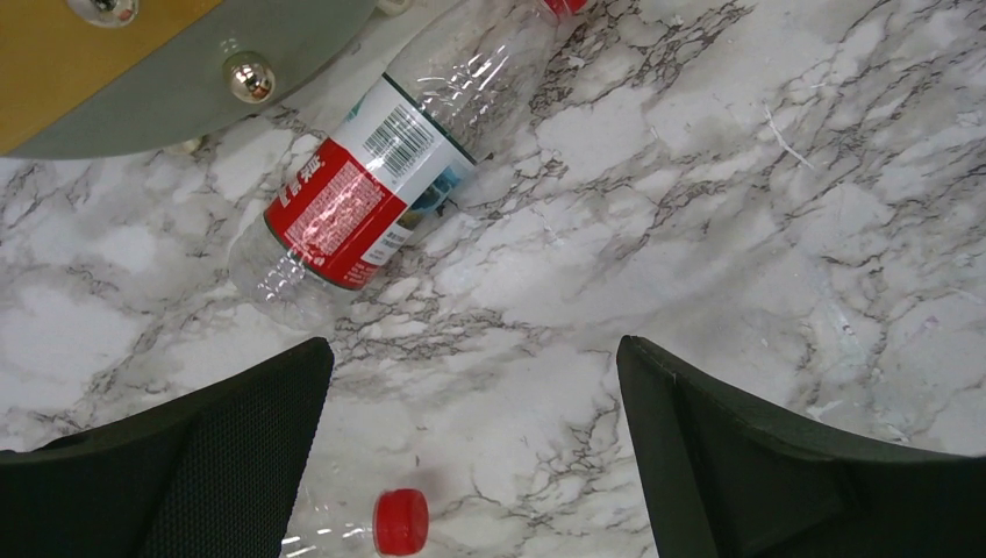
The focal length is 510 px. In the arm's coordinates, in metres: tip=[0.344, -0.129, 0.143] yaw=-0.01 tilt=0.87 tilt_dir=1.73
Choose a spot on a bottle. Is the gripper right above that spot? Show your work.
Bottle: at (426, 124)
Where the gripper would land: (528, 314)
Error right in the image ≈ -0.038 m
Error up in the image ≈ 0.089 m
Image right, in the arm's axes = (cos(yaw), sin(yaw)) = (cos(-0.01), sin(-0.01)) = (1.000, -0.010)
Image up, in the arm's axes = (-sin(yaw), cos(yaw)) = (0.010, 1.000)
Move = error right × image right + error up × image up = -0.038 × (1.000, -0.010) + 0.089 × (0.010, 1.000) = (-0.037, 0.089) m
New position = tip + move = (0.344, -0.129) + (-0.037, 0.089) = (0.307, -0.040) m
Length of the move = √((-0.037)² + 0.089²) = 0.096 m
Lined up (within 0.02 m)? 0.096 ≥ 0.02, so no
